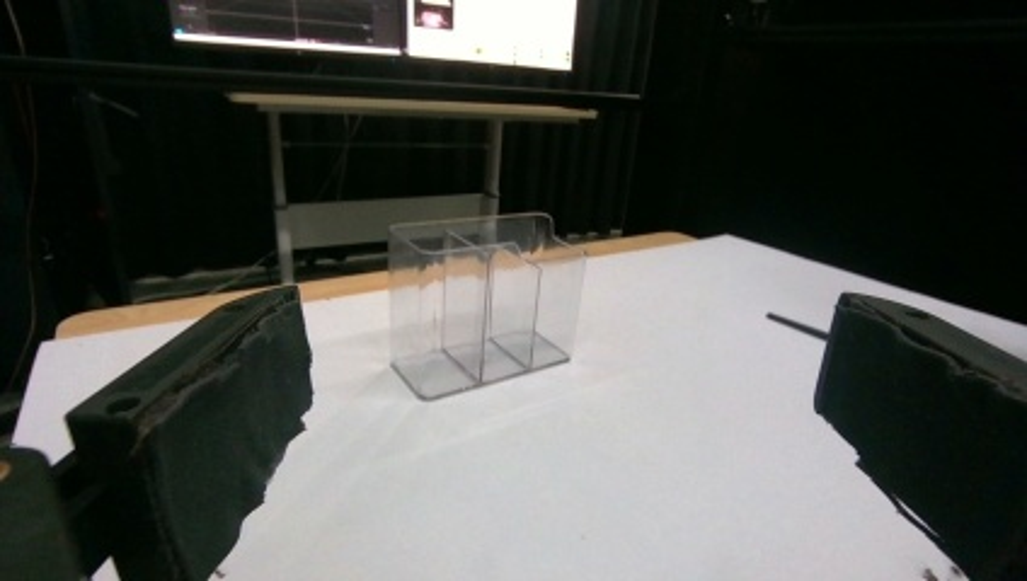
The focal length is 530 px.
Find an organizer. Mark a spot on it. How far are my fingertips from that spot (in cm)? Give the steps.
Where the fingertips would meet: pixel (558, 326), depth ~ 11.4 cm
Organizer: pixel (485, 274), depth ~ 33.0 cm
Ahead = object depth - fingertip depth = 33.0 - 11.4 = 21.6 cm
Right of the fingertips ~ -2.7 cm
Down from the fingertips ~ -1.8 cm
Distance = sqrt(ahead**2 + right**2 + down**2) = sqrt(21.6**2 + (-2.7)**2 + (-1.8)**2) = 21.8 cm
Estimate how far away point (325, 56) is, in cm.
155.4
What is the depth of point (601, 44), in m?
2.429
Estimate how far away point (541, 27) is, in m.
1.812
